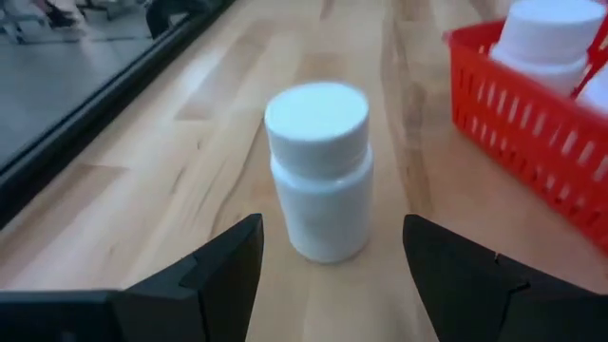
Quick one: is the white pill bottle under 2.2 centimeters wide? no
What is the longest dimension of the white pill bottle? 7.7 centimeters
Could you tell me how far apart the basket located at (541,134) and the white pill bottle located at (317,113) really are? 10.2 centimeters
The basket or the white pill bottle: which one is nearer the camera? the white pill bottle
